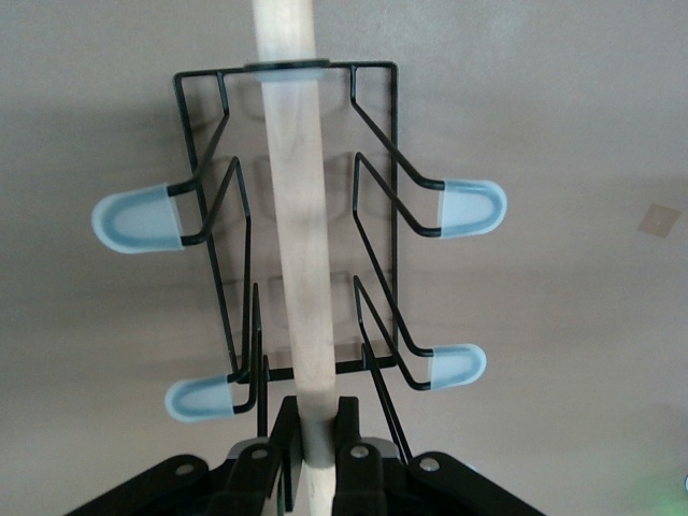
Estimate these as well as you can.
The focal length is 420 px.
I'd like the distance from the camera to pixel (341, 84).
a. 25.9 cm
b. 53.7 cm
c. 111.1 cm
a. 25.9 cm

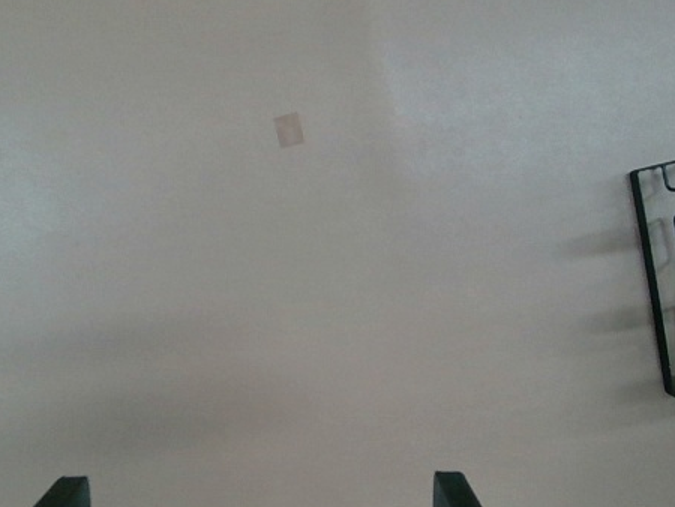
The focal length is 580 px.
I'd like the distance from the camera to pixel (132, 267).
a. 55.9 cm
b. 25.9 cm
a. 55.9 cm

